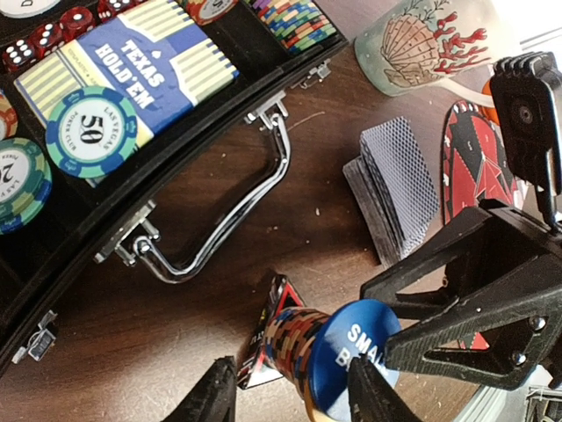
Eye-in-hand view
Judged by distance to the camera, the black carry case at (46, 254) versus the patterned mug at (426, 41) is closer.
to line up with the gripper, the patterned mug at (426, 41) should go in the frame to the left.
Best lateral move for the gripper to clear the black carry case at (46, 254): right.
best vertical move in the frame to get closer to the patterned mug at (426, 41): up
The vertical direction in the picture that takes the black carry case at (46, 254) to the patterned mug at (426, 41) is up.
